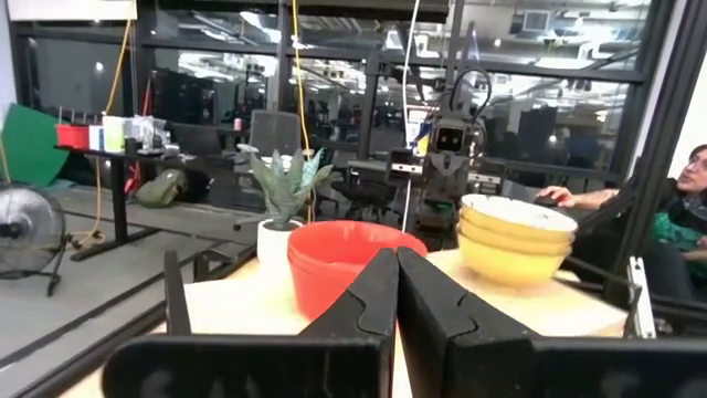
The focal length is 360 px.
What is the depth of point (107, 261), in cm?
274.9
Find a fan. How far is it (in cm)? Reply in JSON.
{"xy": [33, 222], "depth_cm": 225.1}
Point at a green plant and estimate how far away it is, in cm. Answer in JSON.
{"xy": [288, 186], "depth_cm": 75.4}
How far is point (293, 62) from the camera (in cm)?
405.5
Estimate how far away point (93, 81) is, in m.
4.42
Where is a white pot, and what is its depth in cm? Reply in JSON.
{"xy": [273, 238], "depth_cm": 74.3}
